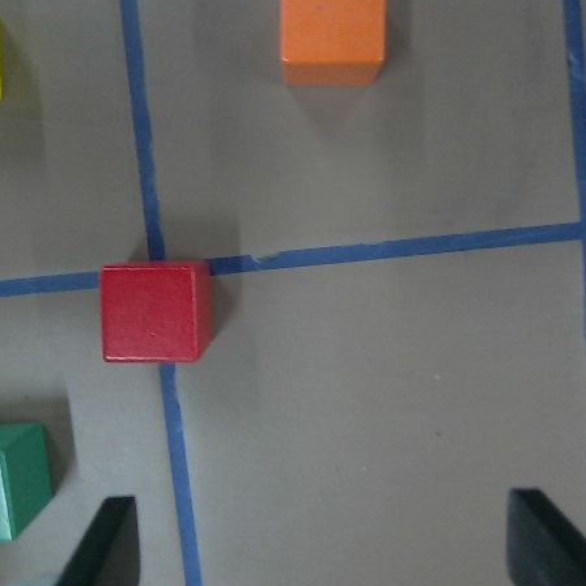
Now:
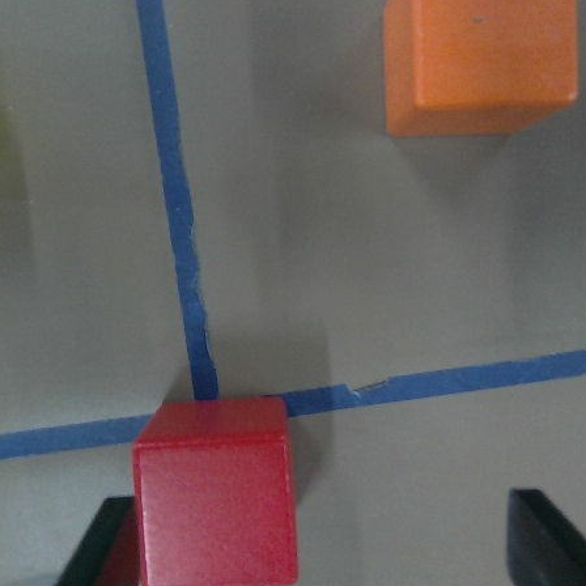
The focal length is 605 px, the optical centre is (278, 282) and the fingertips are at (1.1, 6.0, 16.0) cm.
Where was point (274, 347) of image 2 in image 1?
[203, 227]
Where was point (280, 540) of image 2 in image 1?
[189, 332]
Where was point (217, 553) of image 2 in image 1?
[149, 339]
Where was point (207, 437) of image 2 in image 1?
[146, 268]
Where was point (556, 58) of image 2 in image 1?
[370, 33]
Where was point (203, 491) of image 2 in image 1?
[142, 299]
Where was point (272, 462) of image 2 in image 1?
[184, 283]
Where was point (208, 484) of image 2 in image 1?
[145, 295]
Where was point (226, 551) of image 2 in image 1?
[155, 337]
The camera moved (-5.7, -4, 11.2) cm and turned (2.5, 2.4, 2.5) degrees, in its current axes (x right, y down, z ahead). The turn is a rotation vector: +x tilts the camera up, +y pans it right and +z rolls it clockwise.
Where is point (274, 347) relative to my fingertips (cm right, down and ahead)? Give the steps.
Match in image 1: (203, 227)
Lens distortion: small
Corrected for the turn = (203, 227) rotated by (-2.5, -2.4, -2.5) degrees = (176, 257)
Parallax in x = 176 - 274 = -98 px
Pixels from centre = 176 - 278 = -102 px
Depth = (focal length * move right - pixels from centre * move ahead) / parallax = (605 * (-5.7) - (-102) * 11.2) / (-98) = (-3448.5 - (-1142.4)) / (-98) = -2306.1 / (-98) = 23.5 cm
Right of the camera = (x - centre x) * depth / focal length = (274 - 278) * 23.5 / 605 = -0.2 cm
Down from the camera = (y - centre y) * depth / focal length = (347 - 282) * 23.5 / 605 = 2.5 cm
From the fingertips = (right, down, depth) - fingertips = (-0.2, 2.5, 23.5) - (1.1, 6.0, 16.0) = (-1.3, -3.5, 7.5) cm
Would closing now pinch that exact spot? no
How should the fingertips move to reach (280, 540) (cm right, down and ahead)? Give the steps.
Match in image 1: (189, 332)
Lens distortion: small
Corrected for the turn = (189, 332) rotated by (-2.5, -2.4, -2.5) degrees = (165, 364)
Parallax in y = 364 - 540 = -176 px
Pixels from centre = 364 - 282 = 82 px
Depth = (focal length * move down - pixels from centre * move ahead) / parallax = (605 * (-4) - 82 * 11.2) / (-176) = (-2420 - 918.4) / (-176) = -3338.4 / (-176) = 19.0 cm
Right of the camera = (x - centre x) * depth / focal length = (280 - 278) * 19.0 / 605 = 0.1 cm
Down from the camera = (y - centre y) * depth / focal length = (540 - 282) * 19.0 / 605 = 8.1 cm
From the fingertips = (right, down, depth) - fingertips = (0.1, 8.1, 19.0) - (1.1, 6.0, 16.0) = (-1.0, 2.1, 3.0) cm
Would closing now pinch that exact spot? no
